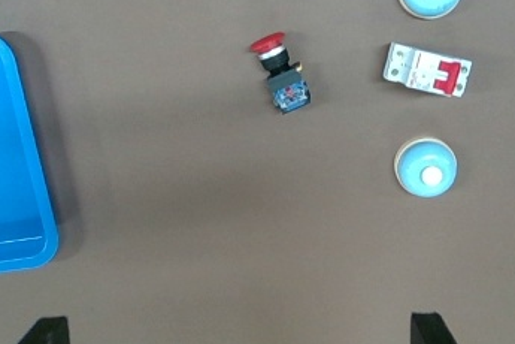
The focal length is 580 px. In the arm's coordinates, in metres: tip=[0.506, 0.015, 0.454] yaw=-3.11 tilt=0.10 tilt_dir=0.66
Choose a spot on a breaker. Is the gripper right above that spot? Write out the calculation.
Breaker: pixel (426, 71)
Where the gripper would land: (298, 98)
Offset right in the picture ≈ 0.120 m
Offset up in the picture ≈ 0.031 m
Picture right, in the arm's axes = (cos(yaw), sin(yaw)) = (cos(-3.11), sin(-3.11)) = (-1.000, -0.032)
Picture up, in the arm's axes = (-sin(yaw), cos(yaw)) = (0.032, -1.000)
Move = offset right · picture right + offset up · picture up = 0.120 · (-1.000, -0.032) + 0.031 · (0.032, -1.000) = (-0.119, -0.035) m
Goal = tip + move = (0.506, 0.015) + (-0.119, -0.035) = (0.387, -0.020) m
Length of the move = √((-0.119)² + (-0.035)²) = 0.124 m
Lined up (within 0.02 m)? 0.124 ≥ 0.02, so no
